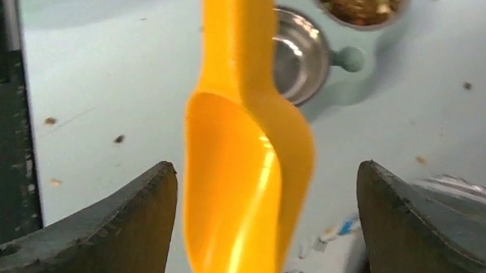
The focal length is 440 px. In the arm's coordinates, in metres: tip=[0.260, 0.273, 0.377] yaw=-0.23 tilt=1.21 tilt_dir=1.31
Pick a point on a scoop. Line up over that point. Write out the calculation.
Scoop: at (250, 153)
Going straight down, the gripper lands at: (260, 183)
Error right in the picture ≈ -0.005 m
Error up in the picture ≈ 0.012 m
Picture right, in the arm's axes = (cos(yaw), sin(yaw)) = (cos(-0.23), sin(-0.23)) = (0.974, -0.228)
Picture up, in the arm's axes = (-sin(yaw), cos(yaw)) = (0.228, 0.974)
Move = error right × picture right + error up × picture up = -0.005 × (0.974, -0.228) + 0.012 × (0.228, 0.974) = (-0.002, 0.013) m
Target = tip + move = (0.260, 0.273) + (-0.002, 0.013) = (0.258, 0.286) m
Length of the move = √((-0.002)² + 0.013²) = 0.013 m
Lined up already (within 0.02 m)? 0.013 < 0.02, so yes
